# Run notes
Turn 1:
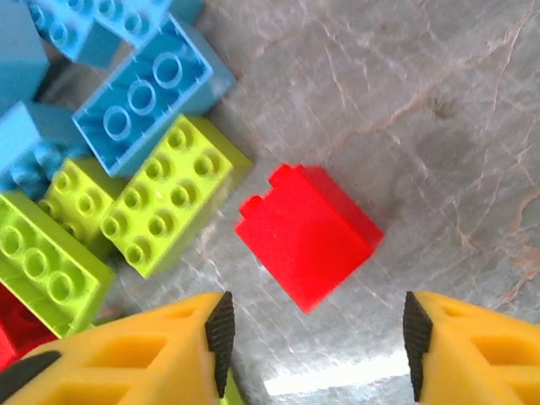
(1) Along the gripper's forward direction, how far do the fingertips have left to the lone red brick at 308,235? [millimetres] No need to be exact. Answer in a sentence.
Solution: The lone red brick at 308,235 lies ahead of the gripper tips, along the gripper axis, by 37 mm.
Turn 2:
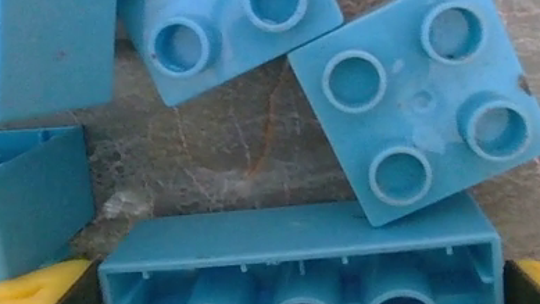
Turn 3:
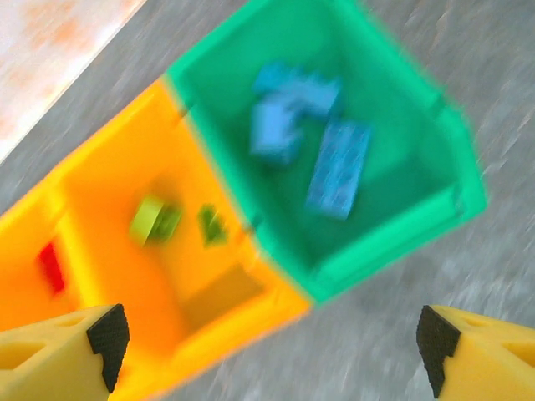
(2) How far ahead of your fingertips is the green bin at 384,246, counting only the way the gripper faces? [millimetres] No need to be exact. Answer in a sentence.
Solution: The axial distance from the jaws to the green bin at 384,246 is 94 mm.
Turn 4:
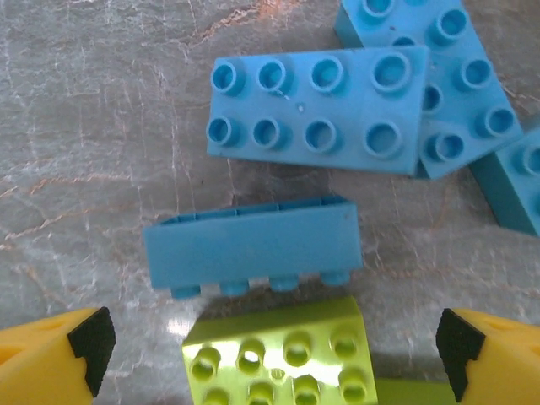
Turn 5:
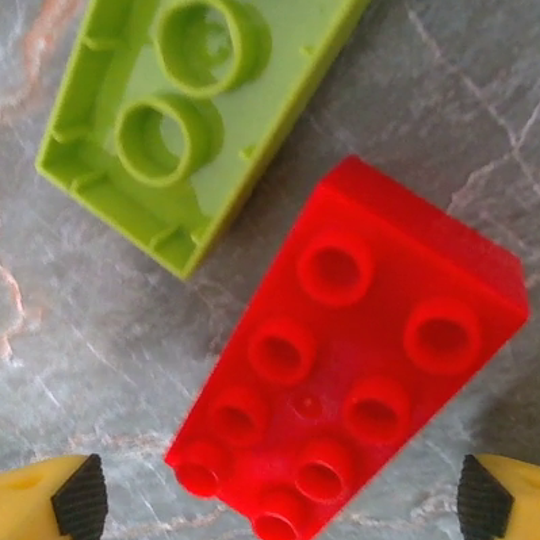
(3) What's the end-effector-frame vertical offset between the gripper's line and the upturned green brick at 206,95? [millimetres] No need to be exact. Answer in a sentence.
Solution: Seen from the wrist camera, the upturned green brick at 206,95 sits off the gripper axis vertically, at 63 mm up.
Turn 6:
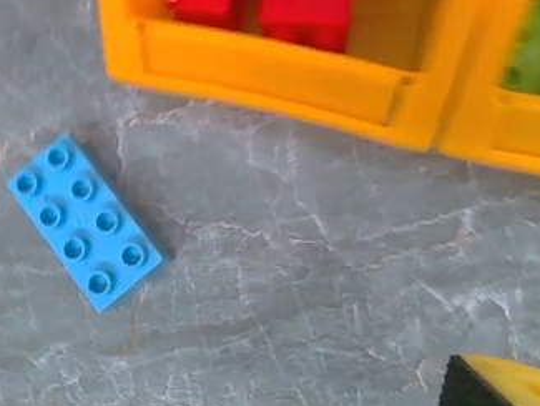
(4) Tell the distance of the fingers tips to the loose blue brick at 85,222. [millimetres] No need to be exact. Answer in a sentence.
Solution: Right now, the loose blue brick at 85,222 is 158 mm from the gripper tips.
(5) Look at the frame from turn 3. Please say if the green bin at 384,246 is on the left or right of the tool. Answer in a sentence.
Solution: Compared with the jaws, the green bin at 384,246 is off to the right.
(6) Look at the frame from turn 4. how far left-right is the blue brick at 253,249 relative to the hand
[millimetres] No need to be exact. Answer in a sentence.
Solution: Relative to the jaws, the side-to-side position of the blue brick at 253,249 is 6 mm left.
